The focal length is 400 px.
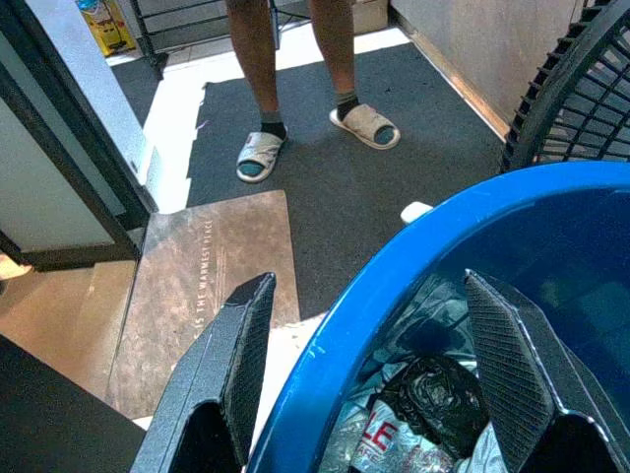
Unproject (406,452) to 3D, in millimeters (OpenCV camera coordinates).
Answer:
(58, 143, 265)

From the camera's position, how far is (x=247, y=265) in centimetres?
89.7

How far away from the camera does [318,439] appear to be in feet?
0.30

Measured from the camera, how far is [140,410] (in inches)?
28.77

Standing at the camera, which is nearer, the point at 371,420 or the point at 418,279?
the point at 418,279

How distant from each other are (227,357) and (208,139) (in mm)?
1305

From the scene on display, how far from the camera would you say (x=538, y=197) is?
0.499ft

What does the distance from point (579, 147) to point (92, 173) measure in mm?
954

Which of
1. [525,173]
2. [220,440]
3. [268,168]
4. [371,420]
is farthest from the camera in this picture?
[268,168]

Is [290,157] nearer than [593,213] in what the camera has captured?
No

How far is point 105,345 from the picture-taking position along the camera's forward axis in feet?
2.73

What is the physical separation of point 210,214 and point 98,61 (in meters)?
0.45

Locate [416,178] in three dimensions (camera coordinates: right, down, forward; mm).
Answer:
(253, -146, 1024)

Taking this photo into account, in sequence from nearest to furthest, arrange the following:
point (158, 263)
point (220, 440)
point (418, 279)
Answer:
1. point (220, 440)
2. point (418, 279)
3. point (158, 263)

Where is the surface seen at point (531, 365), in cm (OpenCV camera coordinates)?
(4.0, 2.4, 7.5)

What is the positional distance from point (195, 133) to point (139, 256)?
0.53 meters

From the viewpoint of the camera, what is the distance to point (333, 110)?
125.0cm

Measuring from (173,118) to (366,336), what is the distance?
4.877 ft

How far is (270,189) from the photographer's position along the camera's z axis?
1.07m

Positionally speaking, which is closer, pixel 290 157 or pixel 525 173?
pixel 525 173

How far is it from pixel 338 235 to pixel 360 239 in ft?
0.18

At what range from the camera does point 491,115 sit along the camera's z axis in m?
1.15

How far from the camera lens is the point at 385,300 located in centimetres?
12.4
